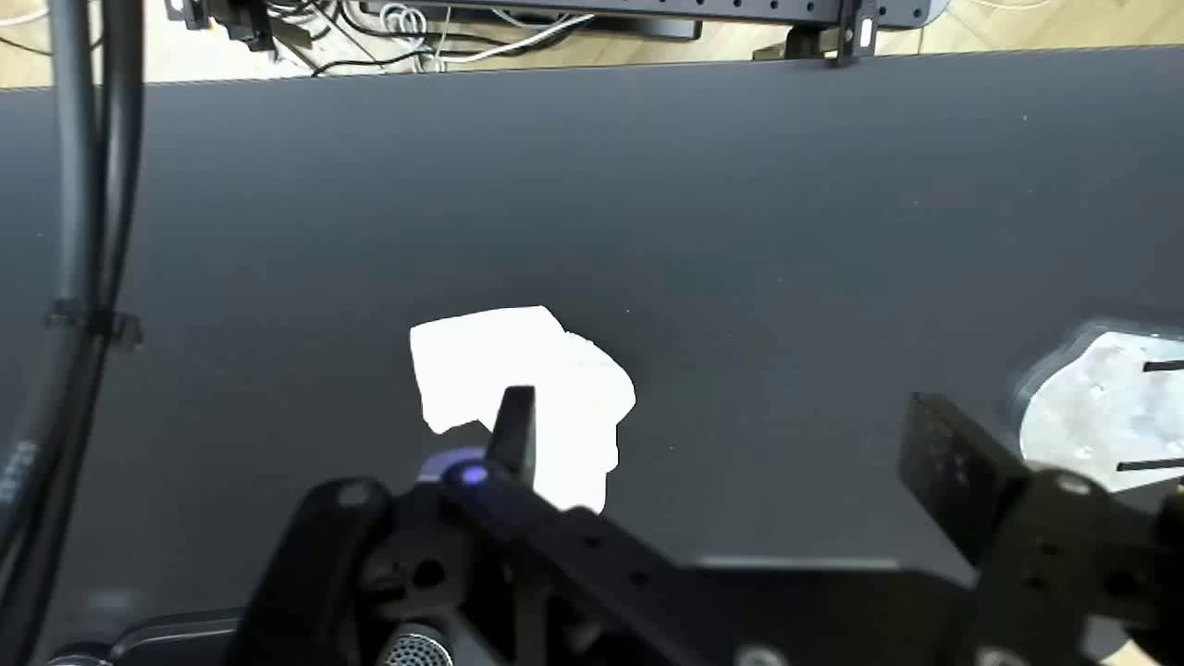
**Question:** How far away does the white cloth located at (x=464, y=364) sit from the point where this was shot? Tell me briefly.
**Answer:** Depth: 61.4 cm.

